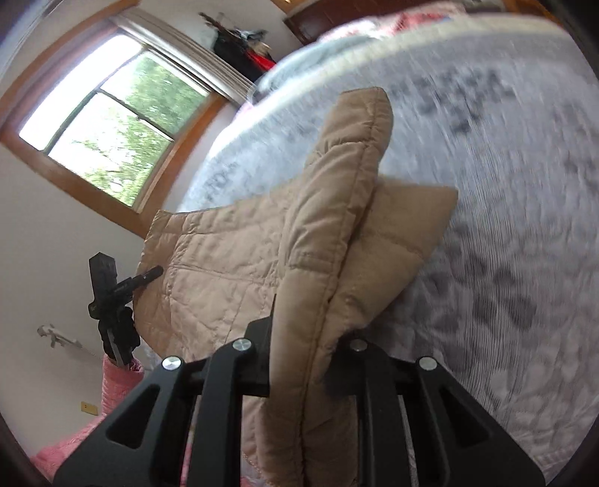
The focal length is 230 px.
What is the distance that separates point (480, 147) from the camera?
0.174m

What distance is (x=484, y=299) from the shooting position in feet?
0.441

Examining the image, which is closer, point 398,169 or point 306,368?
point 306,368

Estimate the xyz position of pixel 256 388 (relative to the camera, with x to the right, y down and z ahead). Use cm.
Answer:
(-1.5, 4.8, 6.6)

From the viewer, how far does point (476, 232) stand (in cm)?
15.7

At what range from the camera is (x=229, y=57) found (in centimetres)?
162.4

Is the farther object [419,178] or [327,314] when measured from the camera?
[419,178]

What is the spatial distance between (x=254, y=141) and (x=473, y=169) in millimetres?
558

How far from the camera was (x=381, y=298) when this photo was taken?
3.54 inches

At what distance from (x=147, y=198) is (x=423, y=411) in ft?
5.759

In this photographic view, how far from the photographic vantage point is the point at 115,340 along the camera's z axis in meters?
0.282

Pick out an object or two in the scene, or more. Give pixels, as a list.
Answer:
- bed [524,225]
- window [109,124]
- jacket [221,262]

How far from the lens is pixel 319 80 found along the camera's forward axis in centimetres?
51.4

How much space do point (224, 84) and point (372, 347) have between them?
7.414ft

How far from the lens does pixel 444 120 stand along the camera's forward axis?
0.216 metres

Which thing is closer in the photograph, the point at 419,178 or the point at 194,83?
the point at 419,178

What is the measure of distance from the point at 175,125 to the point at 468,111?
2.047 metres

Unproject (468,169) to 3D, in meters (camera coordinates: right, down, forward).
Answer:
(0.174, -0.079, 0.179)
